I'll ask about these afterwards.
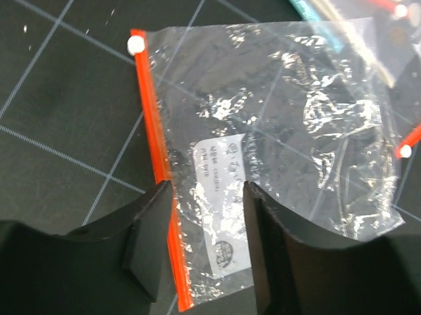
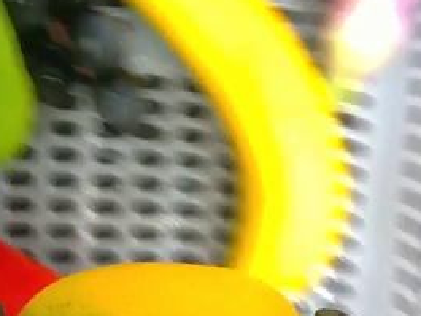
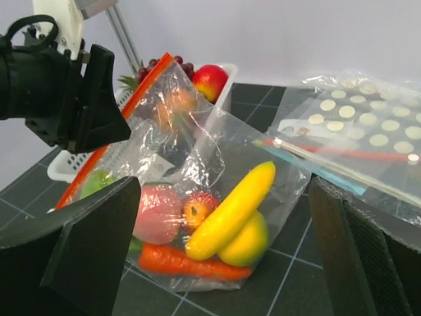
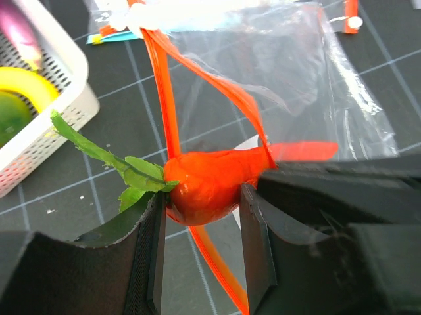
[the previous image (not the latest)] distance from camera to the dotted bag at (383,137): 525 millimeters
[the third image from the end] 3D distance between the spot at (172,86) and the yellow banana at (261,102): 43 millimeters
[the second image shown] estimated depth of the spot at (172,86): 238 millimeters
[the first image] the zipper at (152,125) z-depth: 245 millimeters
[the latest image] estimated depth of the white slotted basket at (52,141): 326 millimeters
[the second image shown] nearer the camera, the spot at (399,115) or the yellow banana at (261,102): The yellow banana at (261,102)
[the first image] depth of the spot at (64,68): 233 millimeters
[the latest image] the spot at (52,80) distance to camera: 374 millimeters
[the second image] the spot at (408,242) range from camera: 236 millimeters
